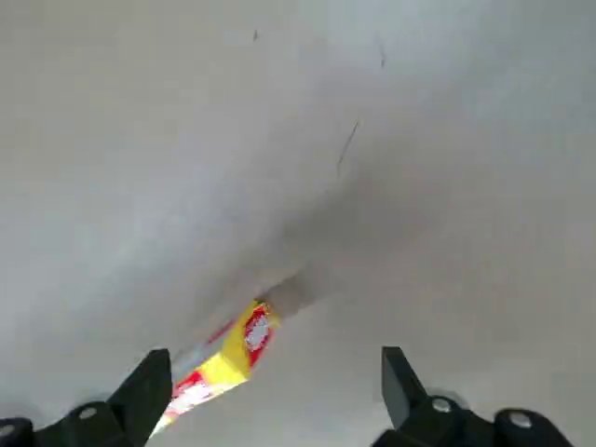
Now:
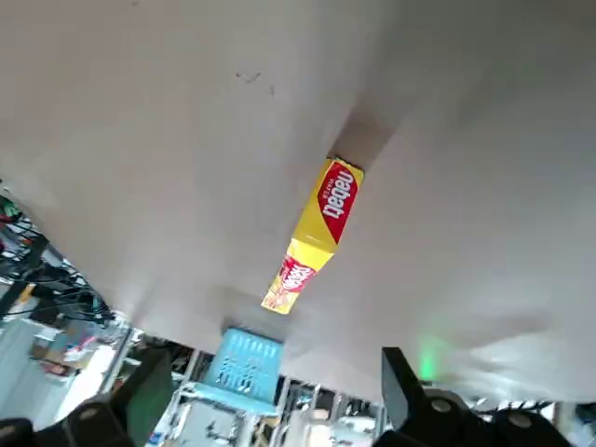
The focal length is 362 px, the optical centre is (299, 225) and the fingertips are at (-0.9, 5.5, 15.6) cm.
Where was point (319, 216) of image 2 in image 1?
[239, 343]
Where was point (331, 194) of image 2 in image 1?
[252, 330]
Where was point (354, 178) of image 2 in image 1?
[270, 324]
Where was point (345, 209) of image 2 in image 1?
[259, 346]
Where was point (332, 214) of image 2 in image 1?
[249, 347]
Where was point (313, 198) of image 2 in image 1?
[238, 327]
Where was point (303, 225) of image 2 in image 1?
[222, 346]
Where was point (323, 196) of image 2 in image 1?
[246, 328]
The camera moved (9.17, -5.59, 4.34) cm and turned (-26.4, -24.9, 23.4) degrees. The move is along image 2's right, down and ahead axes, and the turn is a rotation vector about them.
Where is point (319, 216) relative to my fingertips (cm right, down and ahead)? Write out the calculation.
Match in image 1: (239, 343)
Lens distortion: small
Without the rotation = (239, 343) rotated by (26.4, 24.9, -23.4) degrees = (415, 156)
Shift in x = 415 - 319 = 96 px
Pixels from centre = 415 - 299 = 116 px
Depth = (focal length · move right - pixels from centre · move ahead) / shift = (362 · 9.17 - 116 · 4.34) / 96 = (3319.54 - 503.44) / 96 = 2816.1 / 96 = 29.3 cm
Right of the camera = (x - centre x) · depth / focal length = (319 - 299) · 29.3 / 362 = 1.6 cm
Down from the camera = (y - centre y) · depth / focal length = (216 - 225) · 29.3 / 362 = -0.7 cm
From the fingertips = (right, down, depth) - fingertips = (1.6, -0.7, 29.3) - (-0.9, 5.5, 15.6) = (2.5, -6.2, 13.7) cm
If I closed now, would that point be between the fingertips? no
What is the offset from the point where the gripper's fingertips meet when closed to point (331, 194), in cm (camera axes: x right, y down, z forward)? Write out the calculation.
Match in image 1: (252, 330)
Lens distortion: small
Without the rotation = (252, 330) rotated by (26.4, 24.9, -23.4) degrees = (423, 139)
Shift in x = 423 - 331 = 92 px
Pixels from centre = 423 - 299 = 124 px
Depth = (focal length · move right - pixels from centre · move ahead) / shift = (362 · 9.17 - 124 · 4.34) / 92 = (3319.54 - 538.16) / 92 = 2781.38 / 92 = 30.2 cm
Right of the camera = (x - centre x) · depth / focal length = (331 - 299) · 30.2 / 362 = 2.7 cm
Down from the camera = (y - centre y) · depth / focal length = (194 - 225) · 30.2 / 362 = -2.6 cm
From the fingertips = (right, down, depth) - fingertips = (2.7, -2.6, 30.2) - (-0.9, 5.5, 15.6) = (3.6, -8.1, 14.6) cm
If I closed now, would that point be between the fingertips? no
